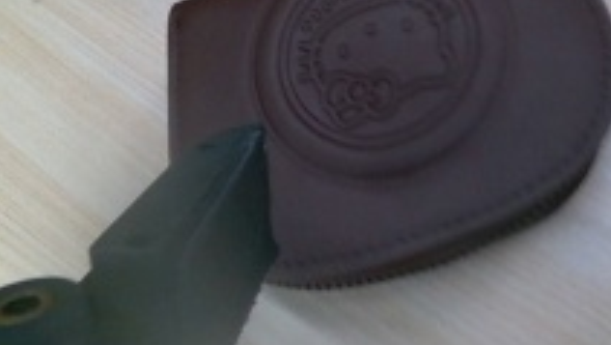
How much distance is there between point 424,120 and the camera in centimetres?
13.8

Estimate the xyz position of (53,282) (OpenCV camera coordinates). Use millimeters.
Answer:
(-26, 11, 74)

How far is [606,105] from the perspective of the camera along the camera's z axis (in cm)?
12.4

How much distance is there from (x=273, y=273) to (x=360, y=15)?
0.206 feet

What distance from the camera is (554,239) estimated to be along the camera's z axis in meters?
0.15

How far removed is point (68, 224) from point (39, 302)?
137mm

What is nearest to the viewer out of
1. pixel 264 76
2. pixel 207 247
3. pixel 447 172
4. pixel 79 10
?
pixel 207 247

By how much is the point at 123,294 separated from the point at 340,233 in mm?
72

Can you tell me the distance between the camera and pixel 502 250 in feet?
0.49

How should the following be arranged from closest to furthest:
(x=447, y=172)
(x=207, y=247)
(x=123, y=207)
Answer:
1. (x=207, y=247)
2. (x=447, y=172)
3. (x=123, y=207)

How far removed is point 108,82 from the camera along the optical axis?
20.9 centimetres

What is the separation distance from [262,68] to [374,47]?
0.03 m

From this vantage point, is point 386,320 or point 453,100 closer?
point 453,100

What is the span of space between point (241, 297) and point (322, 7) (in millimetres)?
85

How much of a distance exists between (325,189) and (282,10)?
48mm

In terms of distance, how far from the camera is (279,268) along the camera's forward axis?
0.14m

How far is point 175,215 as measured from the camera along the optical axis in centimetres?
7.8

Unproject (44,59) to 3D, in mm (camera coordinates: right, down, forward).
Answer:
(-83, -37, 222)

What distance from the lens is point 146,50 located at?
0.21m

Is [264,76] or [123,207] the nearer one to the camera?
[264,76]

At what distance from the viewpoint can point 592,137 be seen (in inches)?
4.86

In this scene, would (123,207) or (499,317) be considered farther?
(123,207)

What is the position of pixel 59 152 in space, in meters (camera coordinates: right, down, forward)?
(-0.074, -0.007, 0.210)
